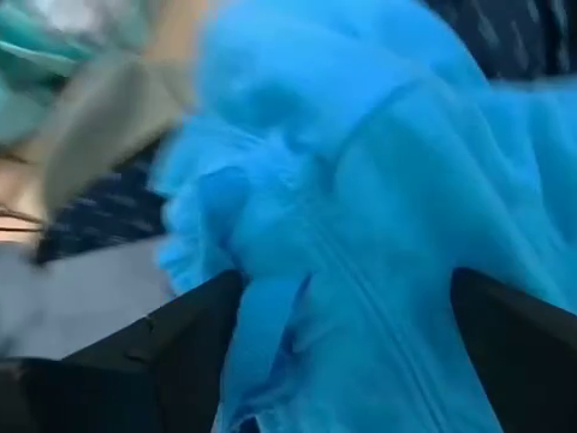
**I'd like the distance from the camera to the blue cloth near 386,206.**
0.102 m

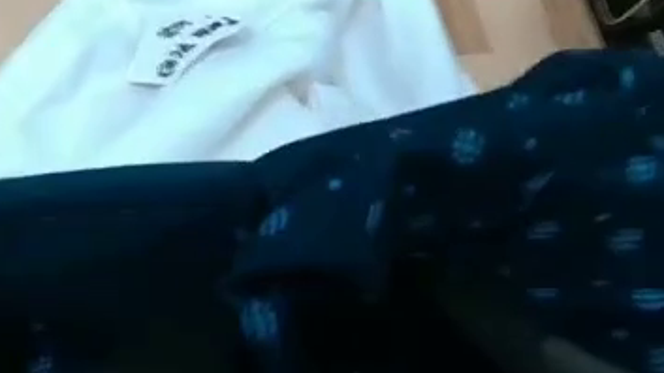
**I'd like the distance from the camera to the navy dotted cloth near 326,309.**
0.086 m

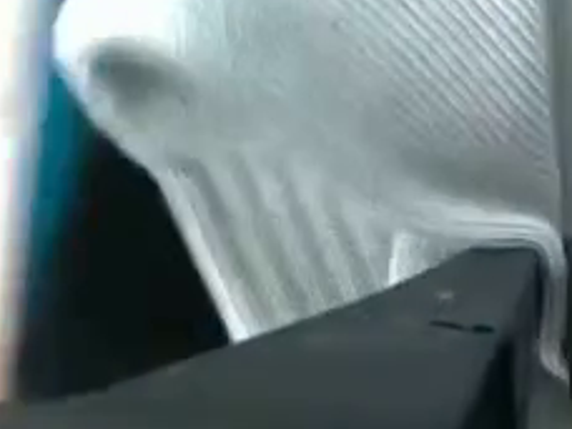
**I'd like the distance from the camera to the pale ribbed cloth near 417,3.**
0.079 m

